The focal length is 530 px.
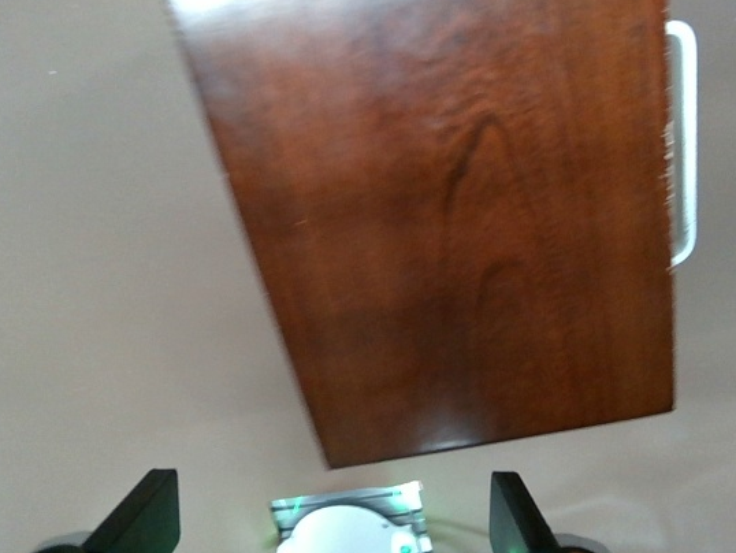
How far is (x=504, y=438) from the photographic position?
0.384 m

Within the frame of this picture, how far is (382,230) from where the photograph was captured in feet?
1.070

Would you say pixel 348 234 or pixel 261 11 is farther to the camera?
pixel 348 234

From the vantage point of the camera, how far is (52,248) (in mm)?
564

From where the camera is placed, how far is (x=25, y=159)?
52.9 centimetres

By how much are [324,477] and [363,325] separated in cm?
39.4

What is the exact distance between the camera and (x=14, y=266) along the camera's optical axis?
0.574m

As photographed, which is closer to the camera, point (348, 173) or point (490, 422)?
point (348, 173)

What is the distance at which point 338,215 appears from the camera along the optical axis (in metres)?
0.324

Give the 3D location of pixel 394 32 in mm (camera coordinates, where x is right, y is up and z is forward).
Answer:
(14, 130, 284)

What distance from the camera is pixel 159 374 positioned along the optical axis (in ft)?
2.037

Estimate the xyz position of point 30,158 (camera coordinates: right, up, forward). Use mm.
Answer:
(-337, 118, 528)

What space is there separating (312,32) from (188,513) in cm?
65.1

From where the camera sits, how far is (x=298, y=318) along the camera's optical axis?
35.2cm

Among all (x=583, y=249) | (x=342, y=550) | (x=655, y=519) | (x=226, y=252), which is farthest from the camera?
(x=655, y=519)

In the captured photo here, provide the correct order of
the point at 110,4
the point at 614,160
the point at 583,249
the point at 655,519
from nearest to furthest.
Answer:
1. the point at 614,160
2. the point at 583,249
3. the point at 110,4
4. the point at 655,519

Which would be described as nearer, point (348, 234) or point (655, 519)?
point (348, 234)

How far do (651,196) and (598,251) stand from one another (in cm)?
4.3

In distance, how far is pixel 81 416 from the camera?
2.128 feet

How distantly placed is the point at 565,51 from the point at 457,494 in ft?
1.846

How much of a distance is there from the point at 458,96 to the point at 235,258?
337 mm

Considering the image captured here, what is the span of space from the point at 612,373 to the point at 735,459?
42.7cm

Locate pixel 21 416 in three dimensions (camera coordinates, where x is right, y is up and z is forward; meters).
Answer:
(-0.431, -0.174, 0.652)
